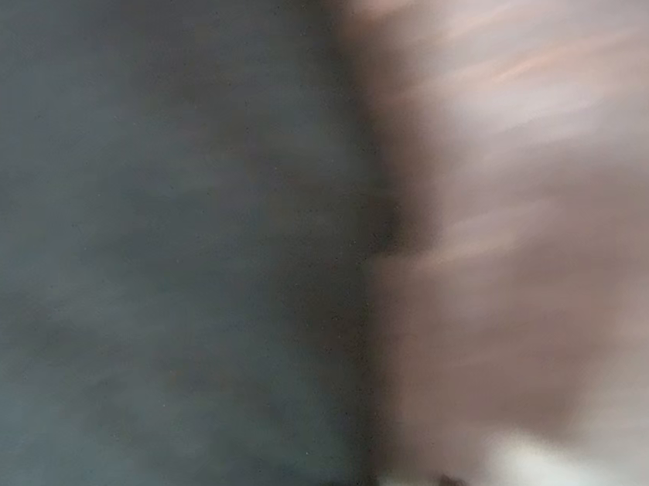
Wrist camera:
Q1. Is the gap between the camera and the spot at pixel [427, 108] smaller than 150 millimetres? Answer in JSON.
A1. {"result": true}

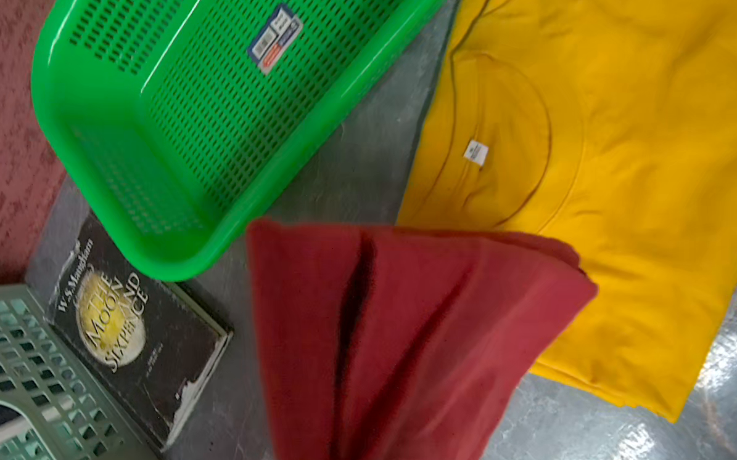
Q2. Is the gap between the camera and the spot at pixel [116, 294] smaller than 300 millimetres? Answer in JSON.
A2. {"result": false}

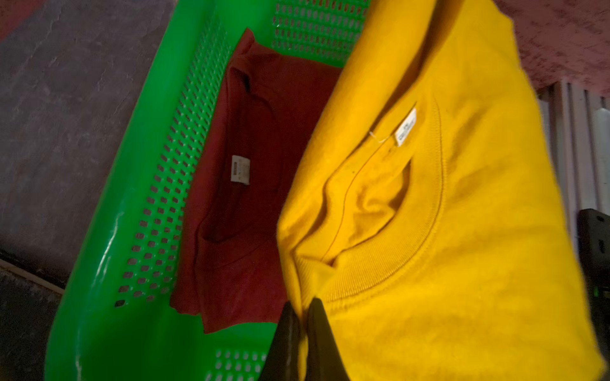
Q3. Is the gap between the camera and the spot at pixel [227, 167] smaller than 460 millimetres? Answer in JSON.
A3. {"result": true}

